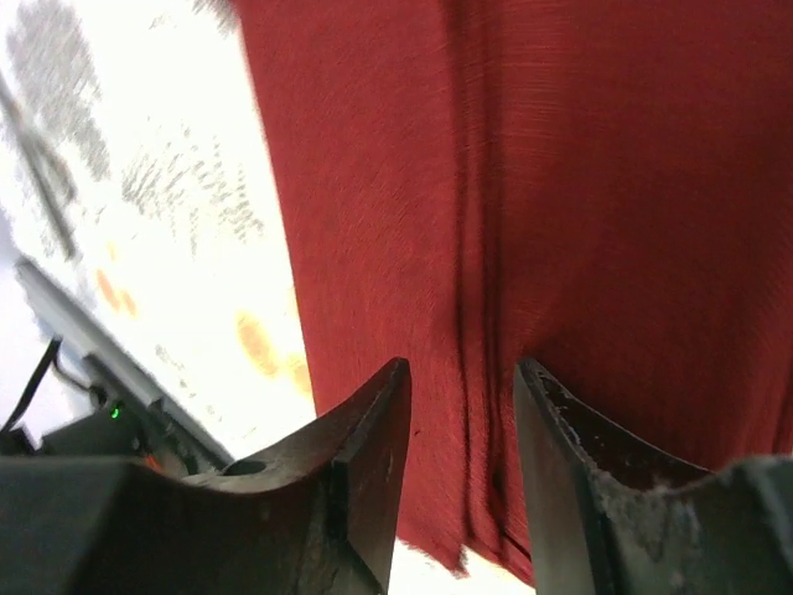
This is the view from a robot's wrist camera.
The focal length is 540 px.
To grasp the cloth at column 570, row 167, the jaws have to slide right.
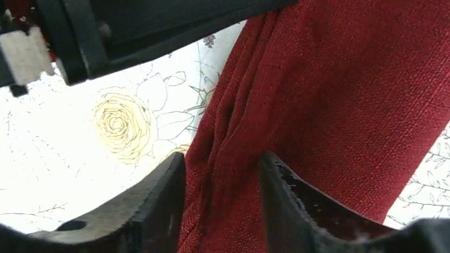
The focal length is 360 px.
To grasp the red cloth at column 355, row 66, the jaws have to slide right.
